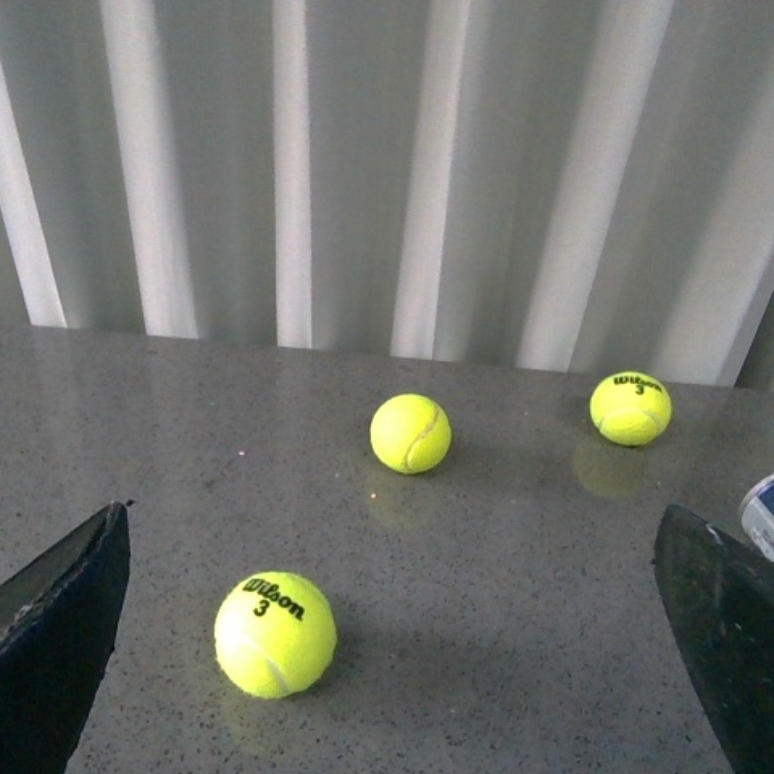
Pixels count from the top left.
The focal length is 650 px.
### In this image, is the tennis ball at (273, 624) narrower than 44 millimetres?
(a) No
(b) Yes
(a) No

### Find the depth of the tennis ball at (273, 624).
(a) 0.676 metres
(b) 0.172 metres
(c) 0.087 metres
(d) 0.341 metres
(d) 0.341 metres

